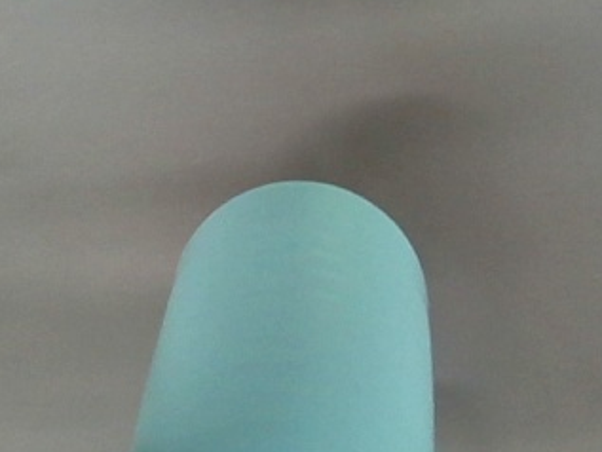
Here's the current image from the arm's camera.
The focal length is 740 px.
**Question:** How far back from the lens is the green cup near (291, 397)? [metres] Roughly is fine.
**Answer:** 0.13

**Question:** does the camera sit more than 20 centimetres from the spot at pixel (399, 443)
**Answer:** no

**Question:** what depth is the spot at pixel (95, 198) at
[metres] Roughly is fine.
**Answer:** 0.34

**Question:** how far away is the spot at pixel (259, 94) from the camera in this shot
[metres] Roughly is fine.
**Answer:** 0.31

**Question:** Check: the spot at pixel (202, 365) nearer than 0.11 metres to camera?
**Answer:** no

